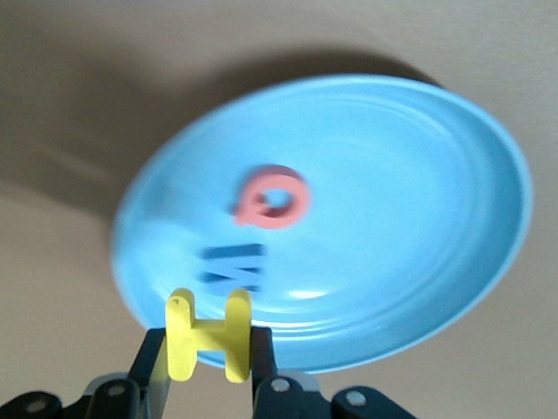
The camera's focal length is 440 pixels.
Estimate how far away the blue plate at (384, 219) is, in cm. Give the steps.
True span ~ 18.6 cm
Opposite edges: (116, 223), (528, 223)
Span in the image = 528 - 116 = 412 px
Distance from the camera = focal length * true span / span in the image = 440 * 18.6 / 412 = 19.9 cm
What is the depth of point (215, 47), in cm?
16.4
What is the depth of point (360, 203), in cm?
21.2
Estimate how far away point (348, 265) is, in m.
0.238
